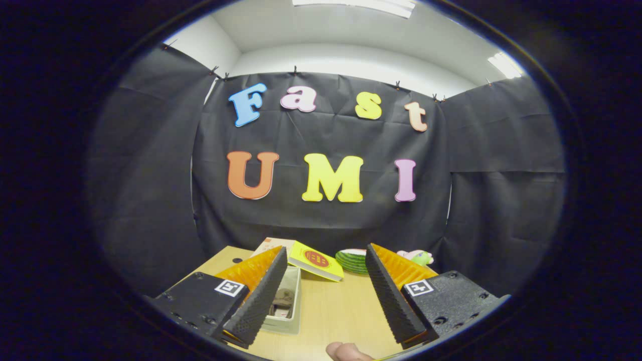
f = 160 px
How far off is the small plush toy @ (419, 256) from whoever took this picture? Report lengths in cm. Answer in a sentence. The estimated depth of the small plush toy @ (419, 256) from the camera is 59.9 cm.
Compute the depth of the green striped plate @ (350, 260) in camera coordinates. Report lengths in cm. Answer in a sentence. From the viewpoint of this photo, the green striped plate @ (350, 260) is 64.1 cm away.
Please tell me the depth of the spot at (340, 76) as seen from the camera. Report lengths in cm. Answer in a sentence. The range from the camera to the spot at (340, 76) is 98.7 cm.
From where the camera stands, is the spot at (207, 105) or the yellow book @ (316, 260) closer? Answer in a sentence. Of the yellow book @ (316, 260) and the spot at (207, 105), the one nearer the lens is the yellow book @ (316, 260).
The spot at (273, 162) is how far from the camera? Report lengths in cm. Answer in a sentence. The distance from the camera to the spot at (273, 162) is 90.5 cm.
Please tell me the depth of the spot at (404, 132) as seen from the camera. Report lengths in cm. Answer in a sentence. The z-distance from the camera to the spot at (404, 132) is 95.8 cm.
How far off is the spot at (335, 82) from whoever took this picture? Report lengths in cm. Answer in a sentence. The spot at (335, 82) lies at roughly 98.1 cm from the camera.
